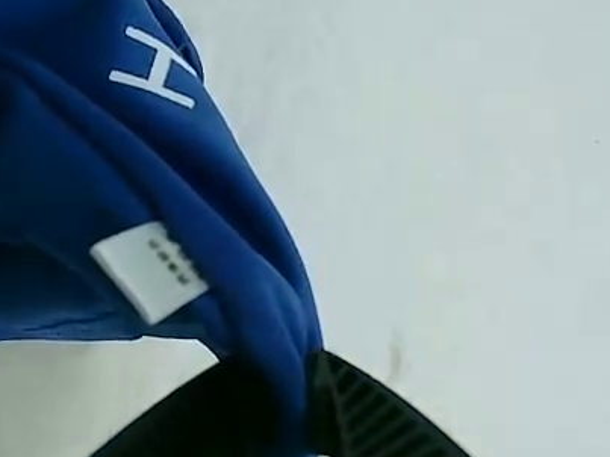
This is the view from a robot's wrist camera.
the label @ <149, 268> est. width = 1.7 cm
